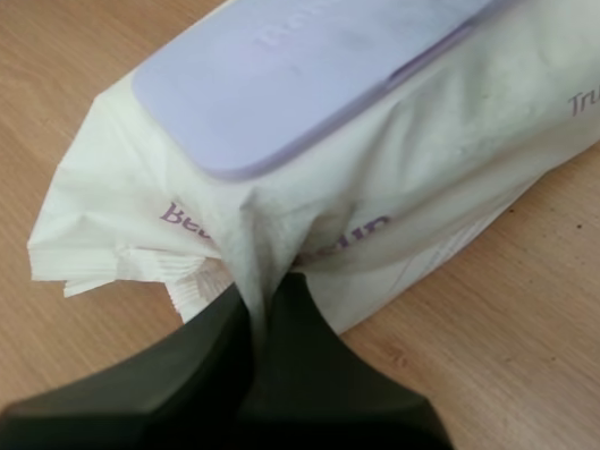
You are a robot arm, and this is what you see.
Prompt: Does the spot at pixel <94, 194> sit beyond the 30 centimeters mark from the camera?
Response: no

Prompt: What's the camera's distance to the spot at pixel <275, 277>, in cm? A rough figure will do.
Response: About 11 centimeters.

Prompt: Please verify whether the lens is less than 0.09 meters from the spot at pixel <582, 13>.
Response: no

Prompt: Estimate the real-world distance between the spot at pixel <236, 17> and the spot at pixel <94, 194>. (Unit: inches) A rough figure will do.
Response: About 3 inches.

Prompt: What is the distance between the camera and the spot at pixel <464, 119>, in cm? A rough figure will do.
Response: It's about 11 centimeters away.

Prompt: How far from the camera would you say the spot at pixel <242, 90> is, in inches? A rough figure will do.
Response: About 4 inches from the camera.

